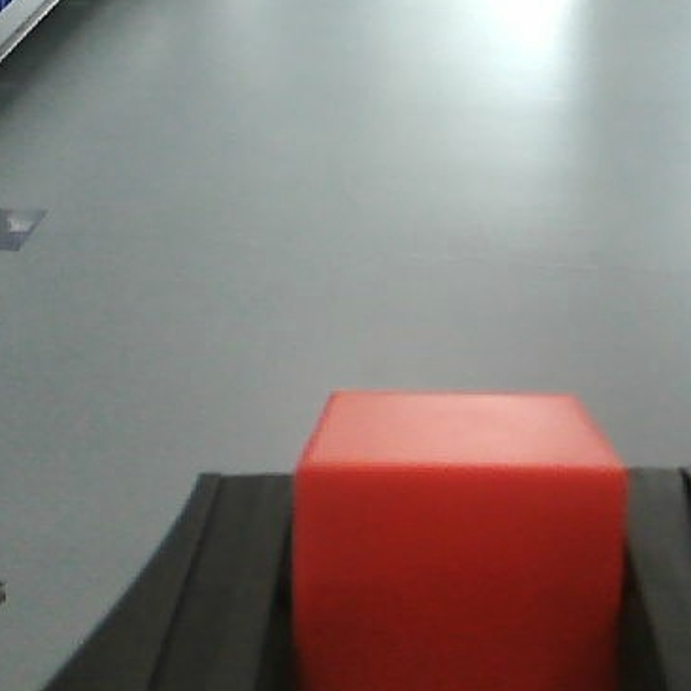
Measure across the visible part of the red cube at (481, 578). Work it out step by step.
True span ≈ 3.3 cm
Opposite edges: (295, 578), (622, 578)
Span in pixels = 622 - 295 = 327 px
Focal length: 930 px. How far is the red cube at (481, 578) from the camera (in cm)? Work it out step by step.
Distance from the camera = focal length · true span / span in pixels = 930 · 3.3 / 327 = 9.4 cm
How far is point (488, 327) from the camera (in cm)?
162.7
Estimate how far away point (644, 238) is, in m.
1.81
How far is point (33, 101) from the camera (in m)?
2.29
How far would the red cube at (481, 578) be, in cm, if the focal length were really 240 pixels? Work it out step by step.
Distance from the camera = focal length · true span / span in pixels = 240 · 3.3 / 327 = 2.4 cm
